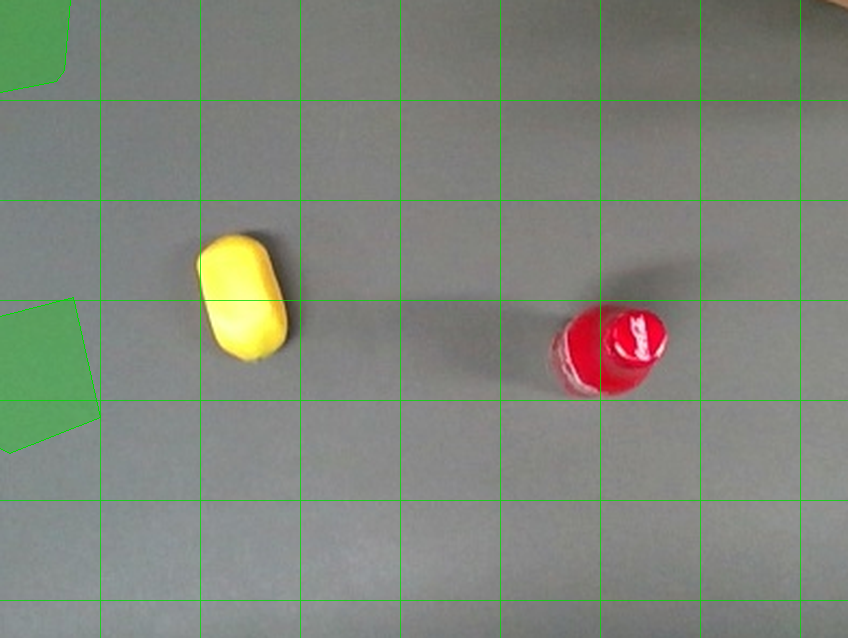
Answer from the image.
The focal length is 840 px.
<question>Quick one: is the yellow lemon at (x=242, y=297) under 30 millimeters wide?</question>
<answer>no</answer>
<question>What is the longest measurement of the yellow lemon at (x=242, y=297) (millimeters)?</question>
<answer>~82 millimeters</answer>
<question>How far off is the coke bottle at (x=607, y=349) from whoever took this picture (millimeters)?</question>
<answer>~408 millimeters</answer>
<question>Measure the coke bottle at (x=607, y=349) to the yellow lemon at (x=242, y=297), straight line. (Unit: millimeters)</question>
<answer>~243 millimeters</answer>
